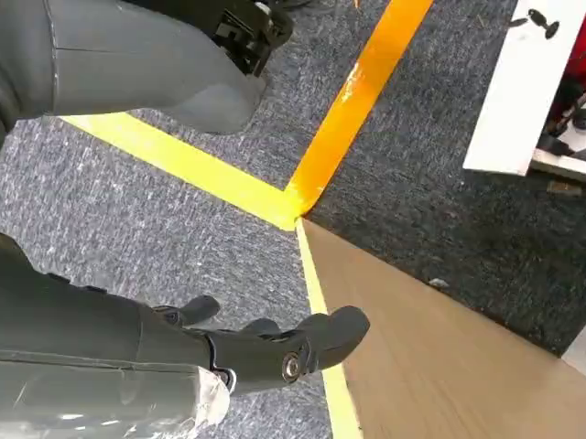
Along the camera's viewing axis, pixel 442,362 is 28.3cm out.
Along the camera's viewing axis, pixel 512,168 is 56.0cm out.
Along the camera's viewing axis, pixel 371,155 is 68.3cm out.
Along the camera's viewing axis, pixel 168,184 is 68.4cm out.
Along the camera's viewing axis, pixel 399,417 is 16.7cm out.
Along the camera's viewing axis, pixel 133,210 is 69.0cm out.
